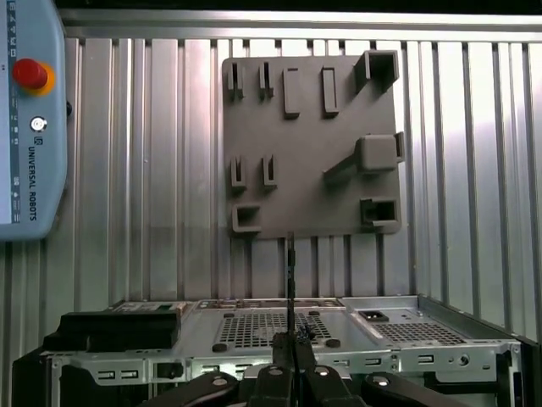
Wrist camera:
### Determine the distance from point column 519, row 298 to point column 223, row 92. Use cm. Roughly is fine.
44 centimeters

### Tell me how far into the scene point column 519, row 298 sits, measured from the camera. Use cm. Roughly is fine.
41 centimeters

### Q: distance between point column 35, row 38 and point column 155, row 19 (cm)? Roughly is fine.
13 centimeters

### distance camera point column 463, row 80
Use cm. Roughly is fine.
42 centimeters

